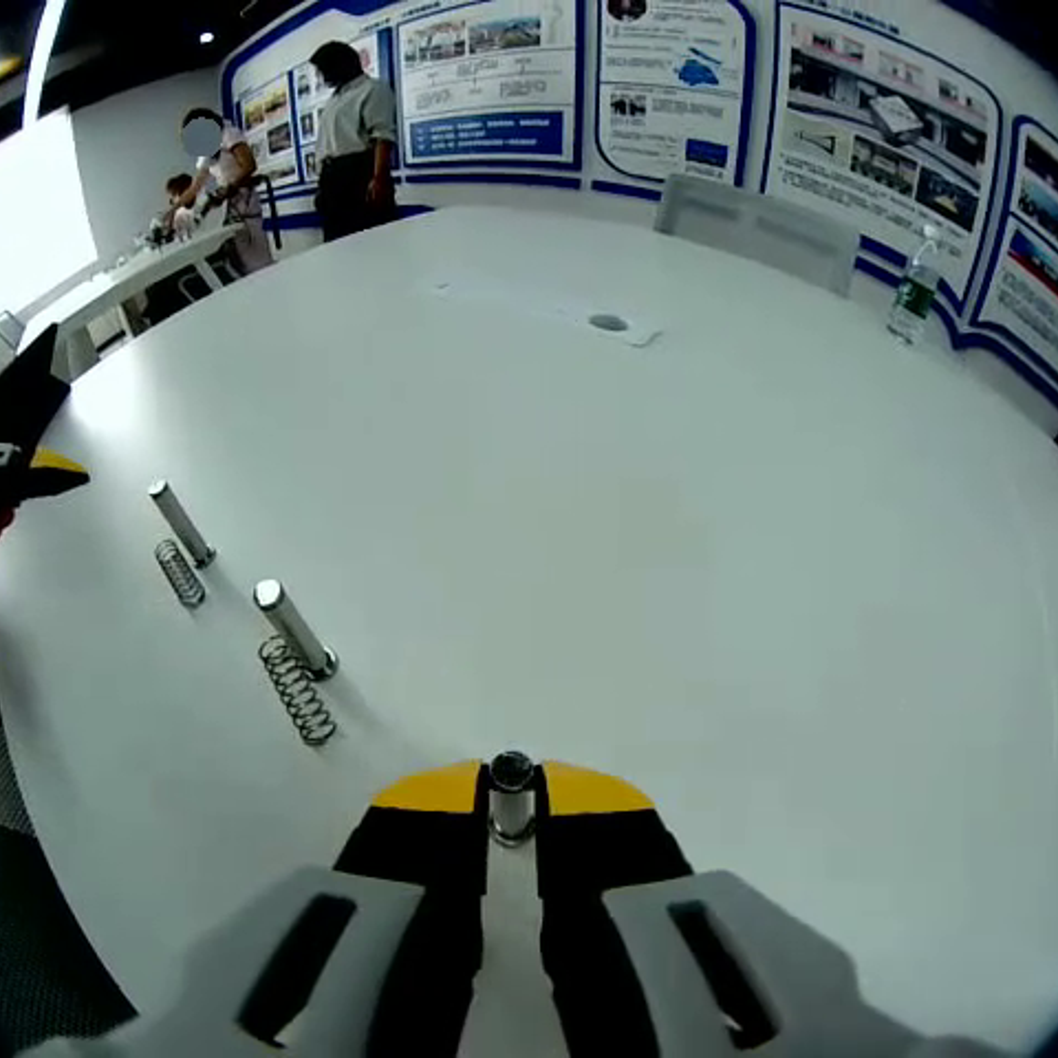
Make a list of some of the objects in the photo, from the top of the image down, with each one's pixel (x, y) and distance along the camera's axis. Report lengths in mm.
1. gray chair: [810, 245], 610 mm
2. metal spring: [184, 580], 207 mm
3. metal spring: [314, 724], 167 mm

